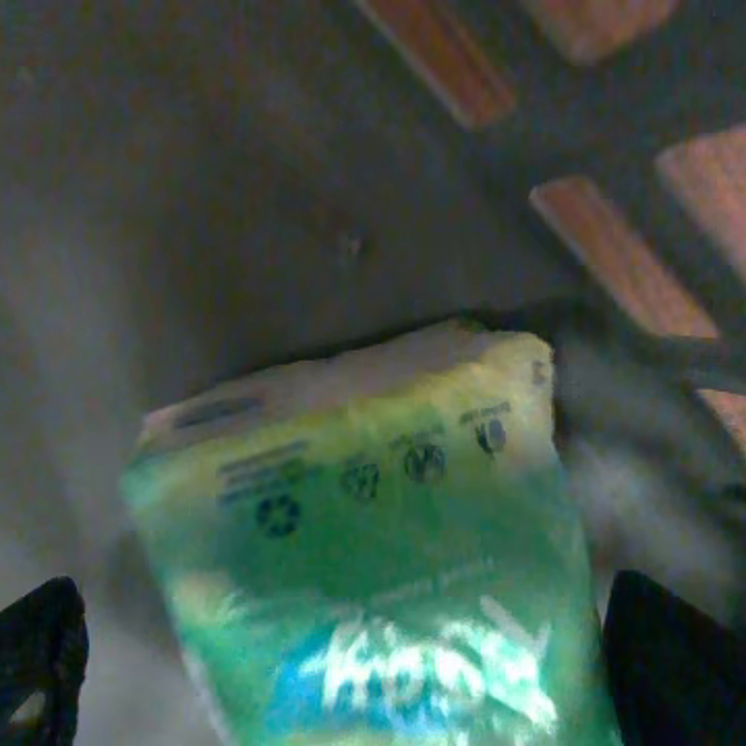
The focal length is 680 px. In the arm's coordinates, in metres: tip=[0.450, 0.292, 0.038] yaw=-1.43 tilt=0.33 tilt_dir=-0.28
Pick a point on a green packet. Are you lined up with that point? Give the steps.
Green packet: at (355, 517)
Spot straight below the gripper: (343, 612)
Offset right in the picture ≈ -0.002 m
Offset up in the picture ≈ 0.023 m
Picture right, in the arm's axes = (cos(yaw), sin(yaw)) = (cos(-1.43), sin(-1.43)) = (0.140, -0.990)
Picture up, in the arm's axes = (-sin(yaw), cos(yaw)) = (0.990, 0.140)
Move = offset right * picture right + offset up * picture up = -0.002 * (0.140, -0.990) + 0.023 * (0.990, 0.140) = (0.022, 0.005) m
New position = tip + move = (0.450, 0.292) + (0.022, 0.005) = (0.472, 0.297) m
Distance to move = sqrt(0.022^2 + 0.005^2) = 0.023 m
Lined up (within 0.02 m)? 0.023 >= 0.02, so no
